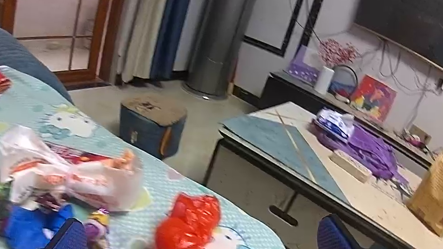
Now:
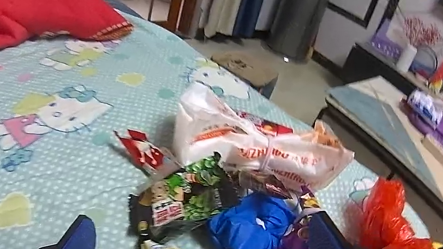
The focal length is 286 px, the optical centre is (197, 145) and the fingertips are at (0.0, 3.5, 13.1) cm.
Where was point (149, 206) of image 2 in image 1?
out of view
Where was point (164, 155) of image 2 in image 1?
out of view
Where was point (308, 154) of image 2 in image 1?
[100, 177]
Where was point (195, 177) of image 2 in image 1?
out of view
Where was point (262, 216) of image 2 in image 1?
[51, 227]
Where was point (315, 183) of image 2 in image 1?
[115, 202]
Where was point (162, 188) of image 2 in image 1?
out of view
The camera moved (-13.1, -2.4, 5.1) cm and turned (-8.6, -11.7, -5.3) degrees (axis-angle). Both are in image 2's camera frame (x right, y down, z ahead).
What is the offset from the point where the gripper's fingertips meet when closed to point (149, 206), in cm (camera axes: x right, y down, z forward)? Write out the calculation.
Match in image 1: out of view, so can't triangulate
Depth ≈ 18.5 cm
Right of the camera ≈ -3.2 cm
Down from the camera ≈ 4.1 cm
From the fingertips = (right, down, depth) − fingertips = (-3.2, 4.1, 18.5) − (0.0, 3.5, 13.1) = (-3.2, 0.6, 5.4) cm
Between the fingers? no
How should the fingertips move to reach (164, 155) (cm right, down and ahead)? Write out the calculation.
Match in image 1: out of view, so can't triangulate
Depth ≈ 22.2 cm
Right of the camera = (x − centre x) × depth / focal length = (164 − 197) × 22.2 / 286 = -2.6 cm
Down from the camera = (y − centre y) × depth / focal length = (155 − 145) × 22.2 / 286 = 0.8 cm
From the fingertips = (right, down, depth) − fingertips = (-2.6, 0.8, 22.2) − (0.0, 3.5, 13.1) = (-2.6, -2.7, 9.1) cm
Between the fingers? no
